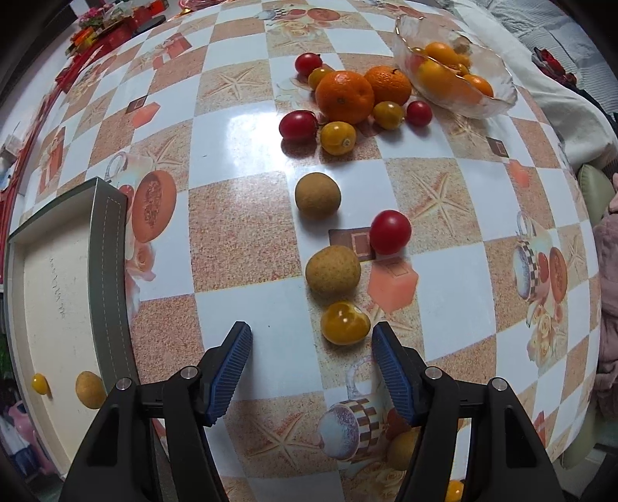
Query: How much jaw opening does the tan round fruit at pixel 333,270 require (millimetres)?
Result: ~27 millimetres.
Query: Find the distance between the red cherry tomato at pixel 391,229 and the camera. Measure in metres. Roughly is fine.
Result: ~0.12 metres.
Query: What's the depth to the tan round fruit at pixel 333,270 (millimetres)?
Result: ~109 millimetres.
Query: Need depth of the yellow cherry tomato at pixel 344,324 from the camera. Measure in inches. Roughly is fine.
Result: ~4 inches.
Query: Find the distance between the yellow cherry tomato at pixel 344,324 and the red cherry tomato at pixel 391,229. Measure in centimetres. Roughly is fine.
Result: ~5 centimetres.
